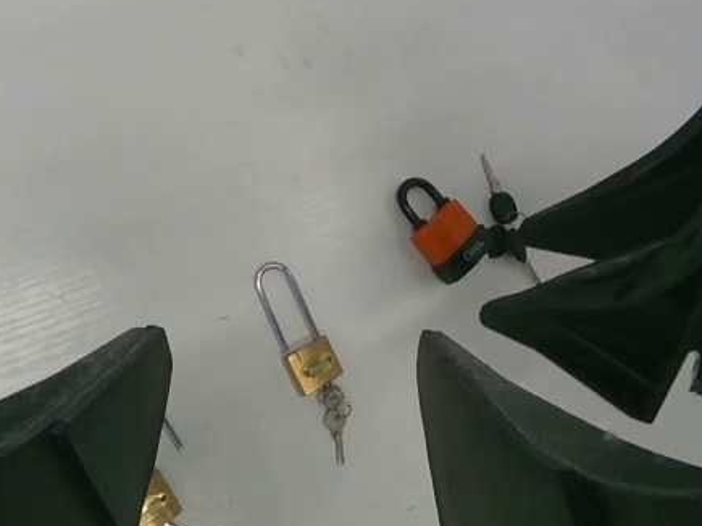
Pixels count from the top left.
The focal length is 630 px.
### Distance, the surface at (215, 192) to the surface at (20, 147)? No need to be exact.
11cm.

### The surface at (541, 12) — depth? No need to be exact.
54cm.

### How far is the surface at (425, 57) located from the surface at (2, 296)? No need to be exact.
33cm.

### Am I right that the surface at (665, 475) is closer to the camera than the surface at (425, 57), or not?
Yep.

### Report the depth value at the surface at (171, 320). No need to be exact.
35cm.

